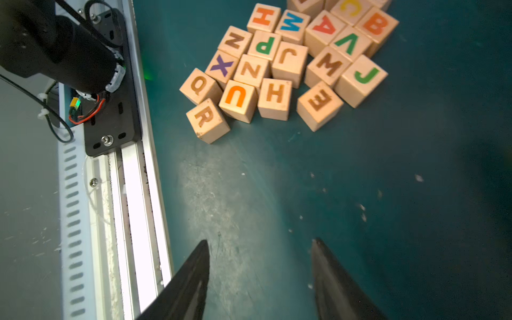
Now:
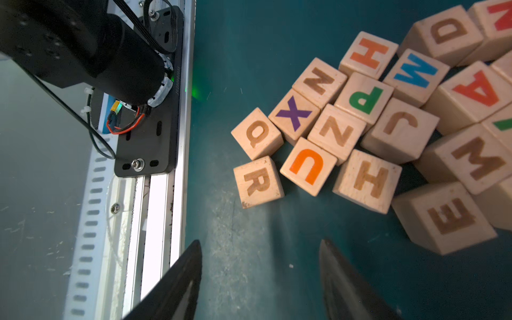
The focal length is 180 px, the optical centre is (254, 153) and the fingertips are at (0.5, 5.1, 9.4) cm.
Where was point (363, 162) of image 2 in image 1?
[269, 84]
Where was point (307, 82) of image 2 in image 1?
[227, 43]
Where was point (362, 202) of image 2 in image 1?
[273, 108]
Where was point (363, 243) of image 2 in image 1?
[285, 142]
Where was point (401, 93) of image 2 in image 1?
[285, 37]
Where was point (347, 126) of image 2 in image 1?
[257, 65]
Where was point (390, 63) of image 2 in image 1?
[276, 20]
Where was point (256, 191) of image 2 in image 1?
[205, 123]
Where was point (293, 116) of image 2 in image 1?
[222, 68]
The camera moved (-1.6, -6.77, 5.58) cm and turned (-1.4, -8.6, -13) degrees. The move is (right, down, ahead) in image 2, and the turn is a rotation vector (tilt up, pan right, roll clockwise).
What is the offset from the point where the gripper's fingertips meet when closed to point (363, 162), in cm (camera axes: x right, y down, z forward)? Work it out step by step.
Same point in image 1: (269, 84)
Lens distortion: small, but non-square pixels can throw off triangulation
Depth ≈ 12.1 cm
Right of the camera = (x - centre x) · depth / focal length = (363 - 254) · 12.1 / 180 = 7.3 cm
Down from the camera = (y - centre y) · depth / focal length = (162 - 153) · 12.1 / 180 = 0.6 cm
From the fingertips = (right, down, depth) - fingertips = (7.3, 0.6, 12.1) - (0.5, 5.1, 9.4) = (6.8, -4.5, 2.7) cm
Between the fingers? no
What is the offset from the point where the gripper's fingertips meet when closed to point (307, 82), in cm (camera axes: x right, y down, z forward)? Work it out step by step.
Same point in image 1: (227, 43)
Lens distortion: small, but non-square pixels can throw off triangulation
Depth ≈ 14.3 cm
Right of the camera ≈ 4.2 cm
Down from the camera ≈ -5.3 cm
From the fingertips = (right, down, depth) - fingertips = (4.2, -5.3, 14.3) - (0.5, 5.1, 9.4) = (3.7, -10.4, 4.9) cm
Between the fingers? no
